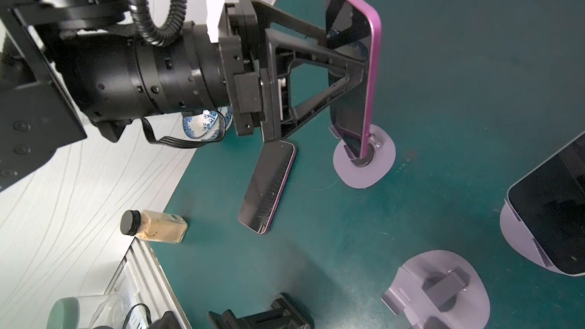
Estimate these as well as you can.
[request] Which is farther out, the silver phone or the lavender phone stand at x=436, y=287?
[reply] silver phone
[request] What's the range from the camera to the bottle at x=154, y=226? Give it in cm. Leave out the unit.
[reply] 47.2
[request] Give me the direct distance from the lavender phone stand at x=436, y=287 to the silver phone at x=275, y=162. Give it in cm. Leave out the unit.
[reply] 28.5
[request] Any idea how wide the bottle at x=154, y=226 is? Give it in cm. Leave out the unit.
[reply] 5.0
